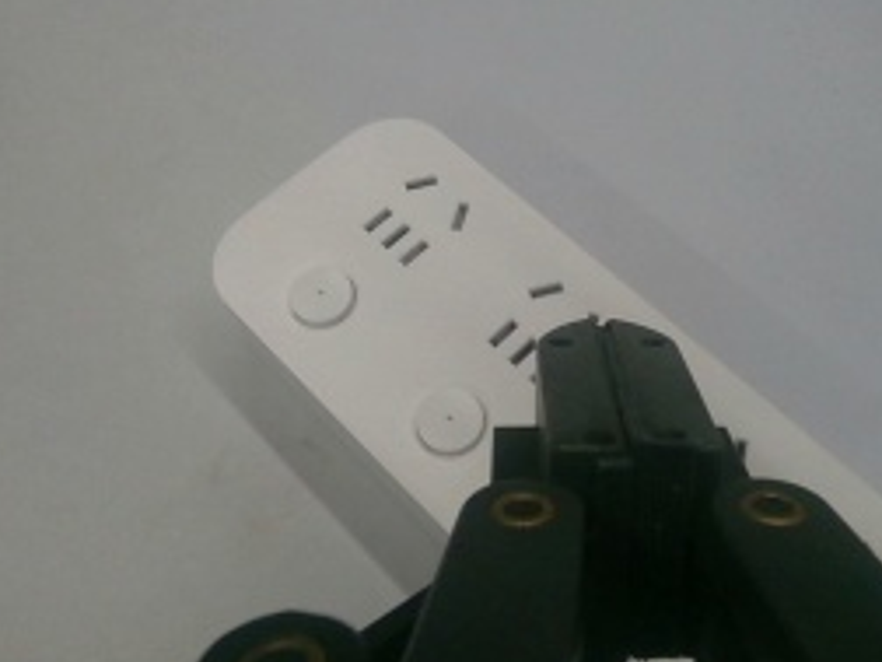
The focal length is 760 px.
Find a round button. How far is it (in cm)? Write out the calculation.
Pixel: (453, 425)
Edges: (414, 420), (484, 420)
Size in the image = 484 − 414 = 70 px
True size ≈ 1.5 cm
Distance = focal length × true size / size in the image = 760 × 1.5 / 70 = 16.3 cm
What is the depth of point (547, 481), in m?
0.080
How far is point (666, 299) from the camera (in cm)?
20.8
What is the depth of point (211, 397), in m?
0.195
